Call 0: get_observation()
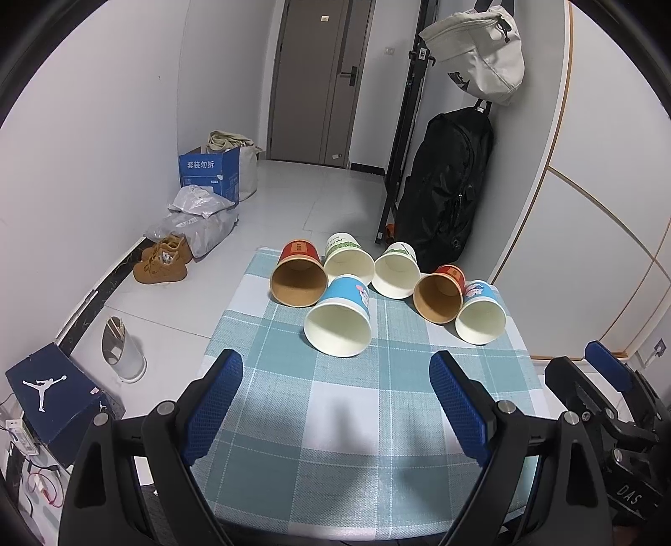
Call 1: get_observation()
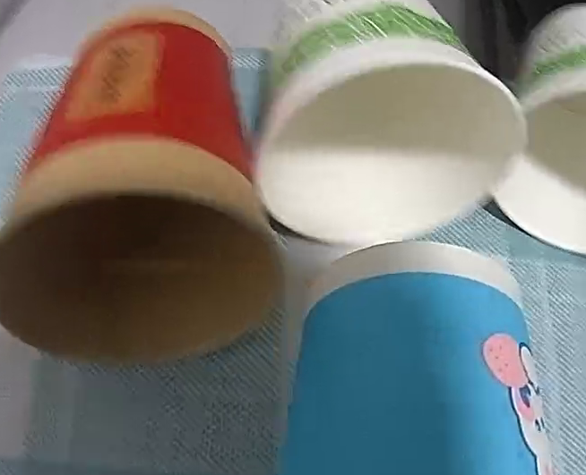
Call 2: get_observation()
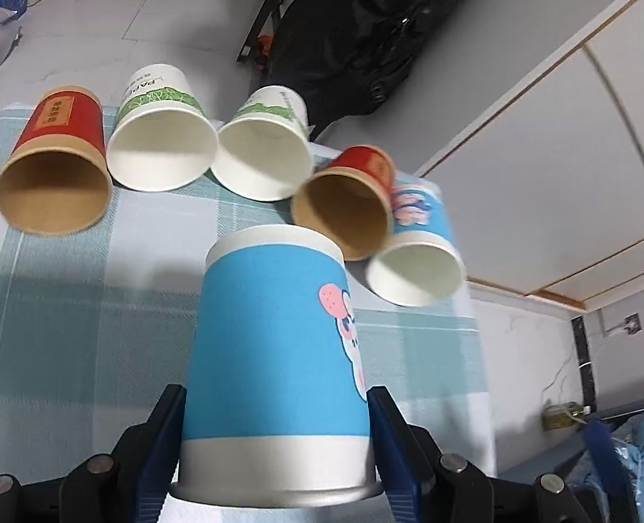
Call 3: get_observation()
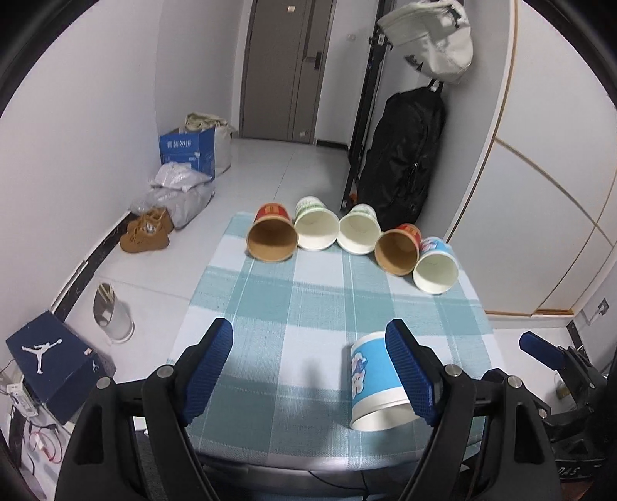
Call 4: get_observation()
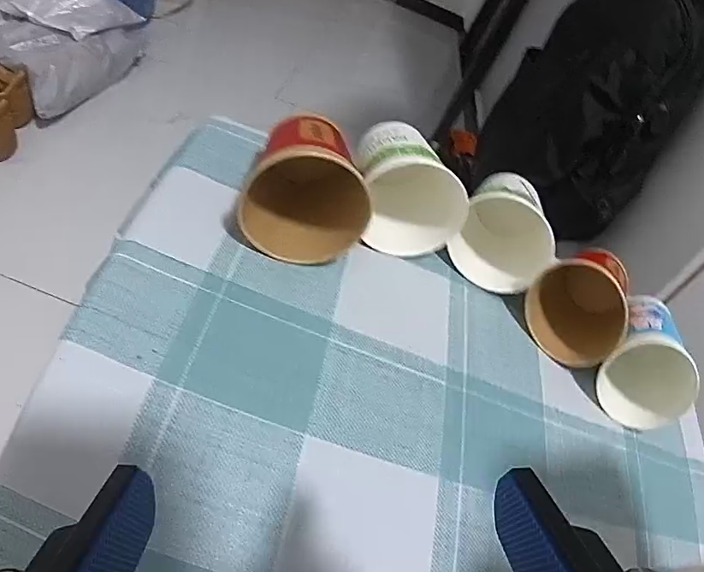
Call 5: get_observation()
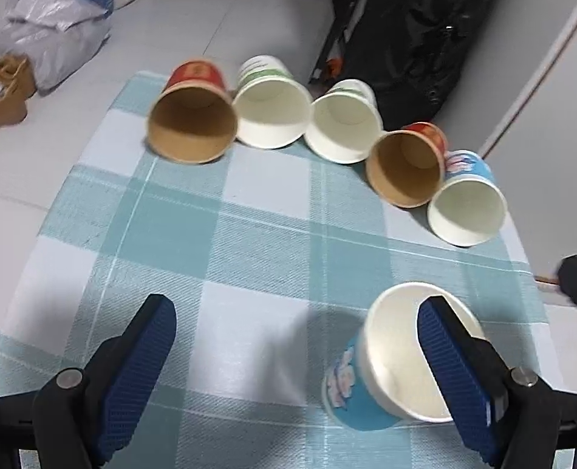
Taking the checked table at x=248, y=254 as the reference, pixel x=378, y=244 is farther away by 4 cm.
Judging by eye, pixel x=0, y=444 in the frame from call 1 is 14 cm from the camera.
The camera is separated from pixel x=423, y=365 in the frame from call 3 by 7 cm.
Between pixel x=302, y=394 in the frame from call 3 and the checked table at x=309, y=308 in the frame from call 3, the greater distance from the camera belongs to the checked table at x=309, y=308 in the frame from call 3.
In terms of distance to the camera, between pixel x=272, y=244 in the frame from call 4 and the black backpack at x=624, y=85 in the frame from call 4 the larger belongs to the black backpack at x=624, y=85 in the frame from call 4.
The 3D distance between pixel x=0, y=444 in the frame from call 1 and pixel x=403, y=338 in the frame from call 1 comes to 12 cm.
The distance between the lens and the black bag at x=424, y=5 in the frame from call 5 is 47 cm.
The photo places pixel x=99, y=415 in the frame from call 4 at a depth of 20 cm.
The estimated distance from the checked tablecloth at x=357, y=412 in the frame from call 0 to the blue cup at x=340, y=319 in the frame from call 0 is 10 cm.
